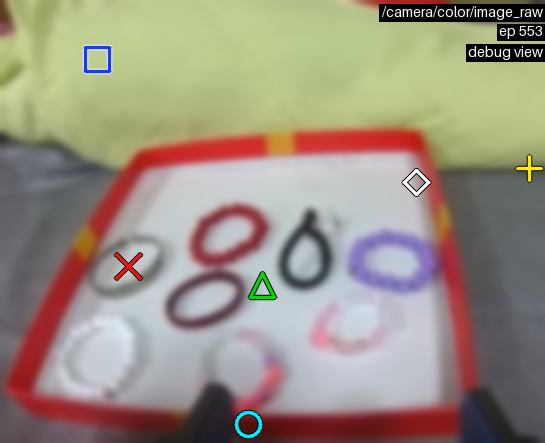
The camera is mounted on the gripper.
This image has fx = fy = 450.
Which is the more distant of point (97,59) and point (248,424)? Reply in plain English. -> Of point (97,59) and point (248,424), the more remote from the camera is point (97,59).
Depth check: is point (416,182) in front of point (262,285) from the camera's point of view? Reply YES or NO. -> NO
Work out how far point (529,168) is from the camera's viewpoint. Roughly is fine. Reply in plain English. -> From the viewpoint of this photo, point (529,168) is 14 inches away.
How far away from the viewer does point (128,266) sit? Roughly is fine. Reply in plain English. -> The camera is separated from point (128,266) by 13 inches.
